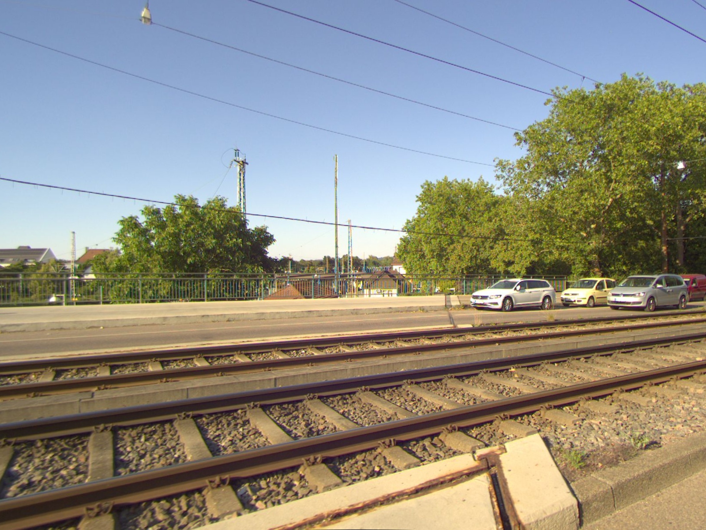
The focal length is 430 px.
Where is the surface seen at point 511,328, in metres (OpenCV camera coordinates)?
(3.78, 1.45, 10.27)

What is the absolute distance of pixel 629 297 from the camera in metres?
20.4

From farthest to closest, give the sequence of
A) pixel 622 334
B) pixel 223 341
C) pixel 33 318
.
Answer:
1. pixel 33 318
2. pixel 622 334
3. pixel 223 341

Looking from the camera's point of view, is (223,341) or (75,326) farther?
(75,326)

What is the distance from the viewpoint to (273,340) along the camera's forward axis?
7903 mm

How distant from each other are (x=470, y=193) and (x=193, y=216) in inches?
1902

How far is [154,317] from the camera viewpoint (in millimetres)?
14183

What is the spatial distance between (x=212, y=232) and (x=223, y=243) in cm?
85

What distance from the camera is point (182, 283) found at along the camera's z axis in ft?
76.6

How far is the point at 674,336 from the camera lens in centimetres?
900

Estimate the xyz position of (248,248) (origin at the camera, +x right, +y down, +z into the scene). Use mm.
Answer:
(-6202, -916, 25835)

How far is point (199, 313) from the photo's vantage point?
586 inches

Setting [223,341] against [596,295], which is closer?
[223,341]

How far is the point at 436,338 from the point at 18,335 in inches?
384

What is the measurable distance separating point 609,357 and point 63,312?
14407 millimetres

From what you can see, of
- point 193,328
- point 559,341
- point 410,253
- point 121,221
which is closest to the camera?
point 559,341

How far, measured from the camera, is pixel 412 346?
748 cm

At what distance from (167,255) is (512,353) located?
68.0 ft

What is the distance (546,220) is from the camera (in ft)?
120

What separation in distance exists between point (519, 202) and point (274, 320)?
118ft

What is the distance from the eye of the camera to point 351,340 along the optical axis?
859 cm

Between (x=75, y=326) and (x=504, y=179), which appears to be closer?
(x=75, y=326)

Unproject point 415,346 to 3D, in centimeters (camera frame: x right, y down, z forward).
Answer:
(108, 135, 748)
